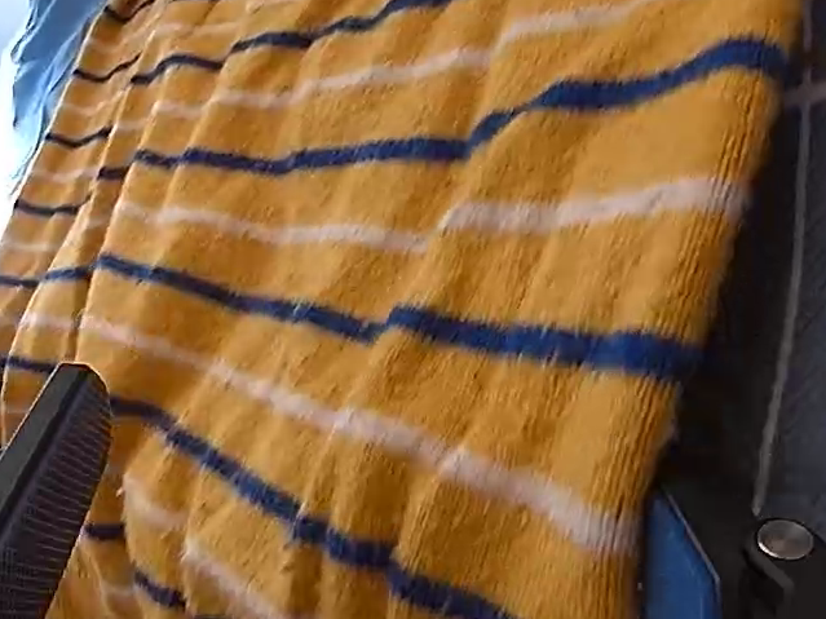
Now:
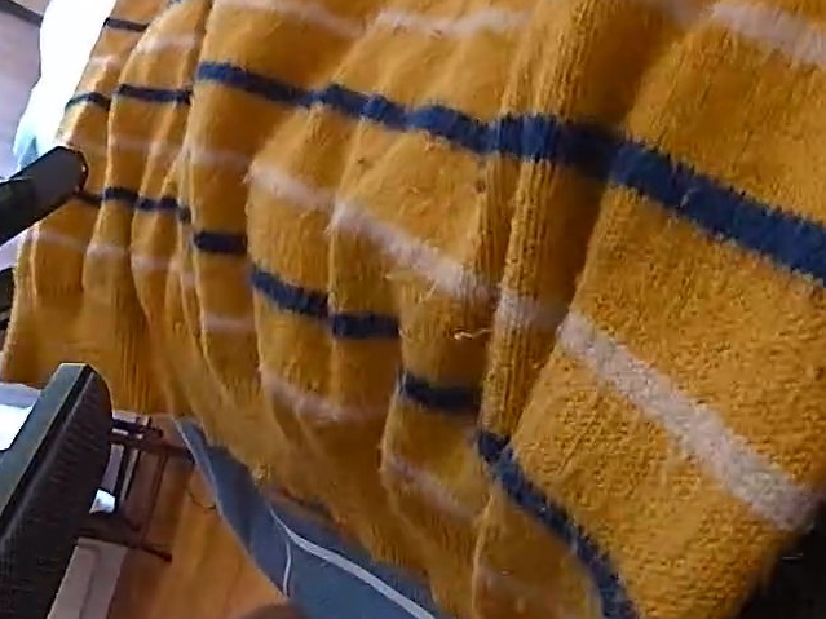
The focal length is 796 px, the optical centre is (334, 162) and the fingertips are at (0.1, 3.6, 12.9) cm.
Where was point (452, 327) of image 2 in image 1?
out of view
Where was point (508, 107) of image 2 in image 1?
[308, 508]
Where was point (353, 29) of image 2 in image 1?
[197, 363]
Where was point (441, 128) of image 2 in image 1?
[258, 496]
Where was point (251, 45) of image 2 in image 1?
[115, 375]
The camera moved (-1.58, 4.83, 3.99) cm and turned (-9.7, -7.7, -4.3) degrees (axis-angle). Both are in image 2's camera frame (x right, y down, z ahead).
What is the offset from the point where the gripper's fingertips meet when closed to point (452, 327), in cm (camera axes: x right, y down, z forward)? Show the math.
In image 1: out of view, so can't triangulate
Depth ≈ 11.6 cm
Right of the camera = (x - centre x) × depth / focal length = (452 - 334) × 11.6 / 796 = 1.7 cm
Down from the camera = (y - centre y) × depth / focal length = (327 - 162) × 11.6 / 796 = 2.4 cm
From the fingertips = (right, down, depth) - fingertips = (1.7, 2.4, 11.6) - (0.1, 3.6, 12.9) = (1.6, -1.2, -1.3) cm
Is that point where the fingertips would close? maybe
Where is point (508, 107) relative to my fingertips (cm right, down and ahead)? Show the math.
In image 1: (308, 508)
Lens distortion: too large to triangulate
Depth ≈ 11.2 cm
Right of the camera = (x - centre x) × depth / focal length = (508 - 334) × 11.2 / 796 = 2.4 cm
Down from the camera = (y - centre y) × depth / focal length = (107 - 162) × 11.2 / 796 = -0.8 cm
From the fingertips = (right, down, depth) - fingertips = (2.4, -0.8, 11.2) - (0.1, 3.6, 12.9) = (2.3, -4.4, -1.7) cm
Is that point where the fingertips would close? no
